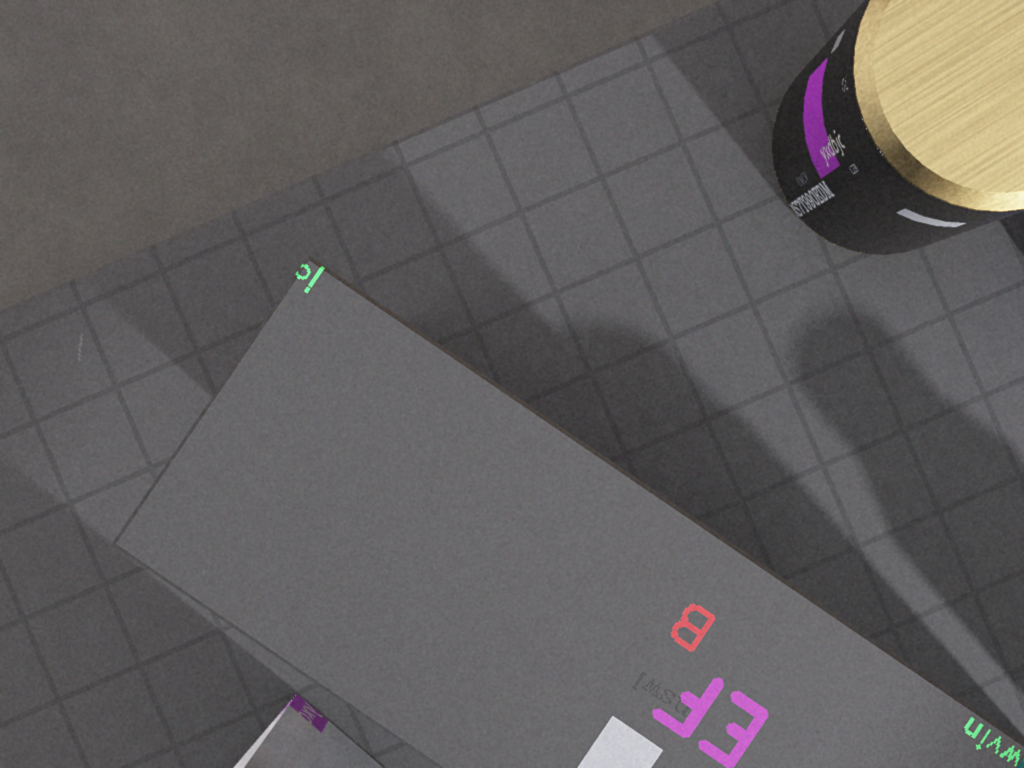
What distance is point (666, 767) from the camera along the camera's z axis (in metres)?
0.226

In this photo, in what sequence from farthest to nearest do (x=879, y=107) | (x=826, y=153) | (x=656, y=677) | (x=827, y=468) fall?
1. (x=827, y=468)
2. (x=826, y=153)
3. (x=879, y=107)
4. (x=656, y=677)

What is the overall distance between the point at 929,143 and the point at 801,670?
0.155m

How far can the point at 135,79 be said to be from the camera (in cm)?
112.3

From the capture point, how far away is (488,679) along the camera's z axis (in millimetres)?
227

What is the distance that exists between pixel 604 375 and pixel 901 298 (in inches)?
4.13

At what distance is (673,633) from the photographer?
0.227m

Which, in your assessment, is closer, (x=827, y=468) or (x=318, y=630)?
(x=318, y=630)

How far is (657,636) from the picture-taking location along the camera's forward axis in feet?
0.743

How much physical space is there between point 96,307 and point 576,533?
0.259m

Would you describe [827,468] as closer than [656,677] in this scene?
No

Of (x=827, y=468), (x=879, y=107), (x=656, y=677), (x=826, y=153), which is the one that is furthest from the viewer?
(x=827, y=468)

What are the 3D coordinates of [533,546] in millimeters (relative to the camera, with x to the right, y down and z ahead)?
(4, 29, 227)

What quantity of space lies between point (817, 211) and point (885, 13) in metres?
0.092

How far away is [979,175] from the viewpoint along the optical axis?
318 mm

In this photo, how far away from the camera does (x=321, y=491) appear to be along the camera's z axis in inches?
8.93

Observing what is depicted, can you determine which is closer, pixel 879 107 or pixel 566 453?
pixel 566 453

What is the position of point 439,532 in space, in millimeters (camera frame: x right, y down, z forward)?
(-13, 27, 227)

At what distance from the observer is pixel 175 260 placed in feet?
1.404

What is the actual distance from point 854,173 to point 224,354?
21.5 cm

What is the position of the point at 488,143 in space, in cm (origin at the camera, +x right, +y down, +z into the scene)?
(-0.8, -8.2, 42.8)

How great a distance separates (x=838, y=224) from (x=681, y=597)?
0.206 metres

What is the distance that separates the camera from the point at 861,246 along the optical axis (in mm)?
411
